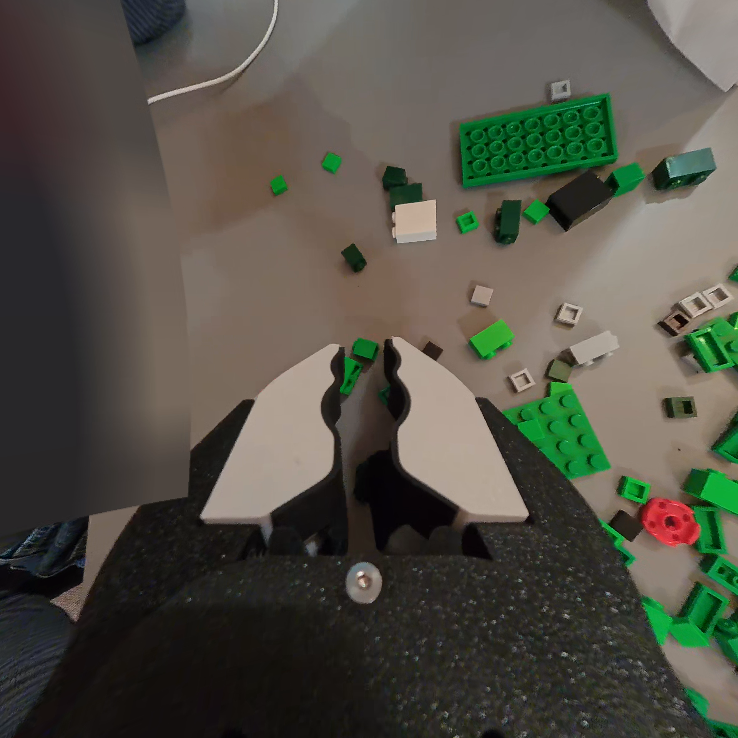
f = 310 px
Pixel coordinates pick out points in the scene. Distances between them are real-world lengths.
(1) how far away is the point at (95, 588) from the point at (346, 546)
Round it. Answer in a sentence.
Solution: The point at (346, 546) and the point at (95, 588) are 0.11 m apart.
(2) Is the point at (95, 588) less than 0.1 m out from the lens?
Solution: Yep
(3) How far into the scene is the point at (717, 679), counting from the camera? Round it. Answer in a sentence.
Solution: From the lens, the point at (717, 679) is about 0.11 m away.
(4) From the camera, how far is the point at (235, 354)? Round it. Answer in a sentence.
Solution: Measured from the camera, the point at (235, 354) is 0.17 m away.
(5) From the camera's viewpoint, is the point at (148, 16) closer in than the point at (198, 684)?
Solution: Nope
